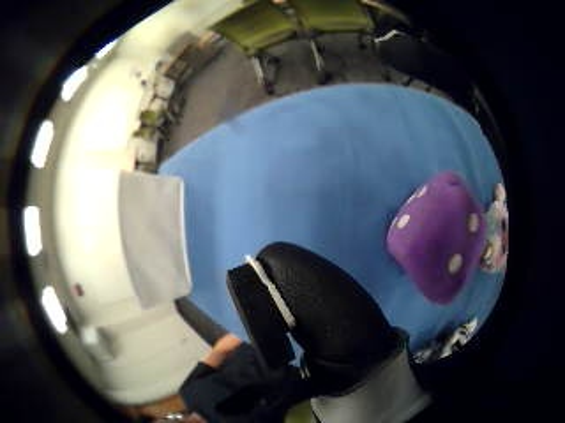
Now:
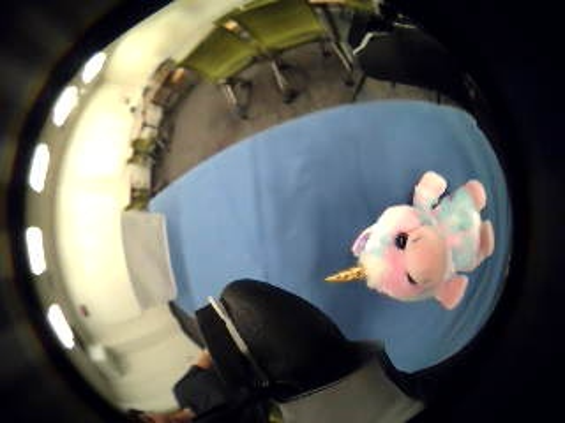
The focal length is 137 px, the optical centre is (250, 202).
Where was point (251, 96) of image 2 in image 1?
[279, 73]
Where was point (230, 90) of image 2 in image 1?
[258, 64]
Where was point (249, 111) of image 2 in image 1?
[276, 88]
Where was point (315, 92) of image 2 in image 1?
[351, 78]
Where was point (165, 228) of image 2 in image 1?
[183, 199]
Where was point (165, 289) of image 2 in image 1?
[176, 283]
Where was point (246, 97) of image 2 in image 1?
[273, 74]
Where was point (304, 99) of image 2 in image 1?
[339, 82]
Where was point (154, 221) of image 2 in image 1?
[170, 188]
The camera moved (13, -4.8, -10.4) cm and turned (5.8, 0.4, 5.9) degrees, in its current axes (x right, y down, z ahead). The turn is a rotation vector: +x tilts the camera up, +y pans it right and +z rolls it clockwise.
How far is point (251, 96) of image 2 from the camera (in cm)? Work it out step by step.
Match in image 1: (279, 73)
Lens distortion: too large to triangulate
Estimated depth ≈ 112.7 cm
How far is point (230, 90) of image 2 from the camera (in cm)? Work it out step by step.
Match in image 1: (258, 64)
Lens distortion: too large to triangulate
Estimated depth ≈ 104.4 cm
